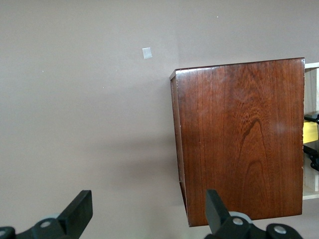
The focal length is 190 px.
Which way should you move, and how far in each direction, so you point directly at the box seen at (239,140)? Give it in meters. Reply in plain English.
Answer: Correction is 0.172 m right and 0.003 m up.
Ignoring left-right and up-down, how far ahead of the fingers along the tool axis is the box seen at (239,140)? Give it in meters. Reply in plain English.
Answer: Something like 0.235 m.
